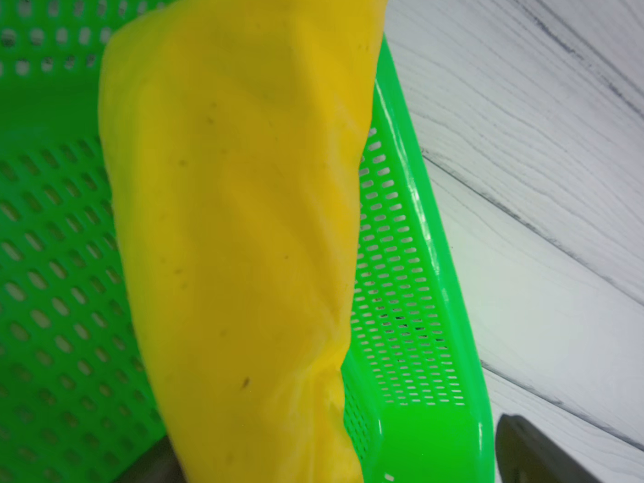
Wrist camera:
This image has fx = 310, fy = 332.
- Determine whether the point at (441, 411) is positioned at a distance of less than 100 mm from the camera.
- No.
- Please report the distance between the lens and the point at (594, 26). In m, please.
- The depth is 0.170 m.
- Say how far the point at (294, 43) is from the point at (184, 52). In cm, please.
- Best guess: 2.4 cm.
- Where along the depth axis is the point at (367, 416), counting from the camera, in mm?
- That's 275 mm.
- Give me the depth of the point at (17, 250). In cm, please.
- Roughly 11.8 cm from the viewpoint.
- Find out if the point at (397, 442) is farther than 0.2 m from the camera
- Yes.
